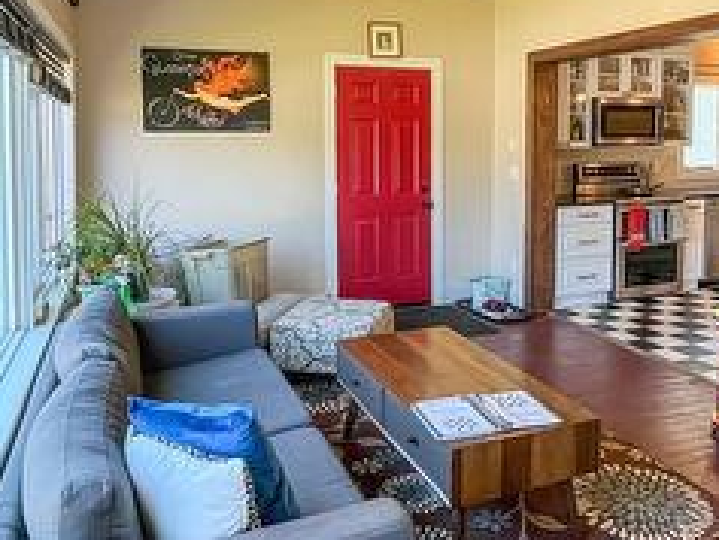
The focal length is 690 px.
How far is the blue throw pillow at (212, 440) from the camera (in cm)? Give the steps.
Opposite edges: (132, 399), (296, 513)
True size ≈ 46.8 cm
Size in pixels = √((296 - 132)² + (513 - 399)²) = 200 px
Distance = focal length × true size / size in pixels = 690 × 46.8 / 200 = 161.5 cm
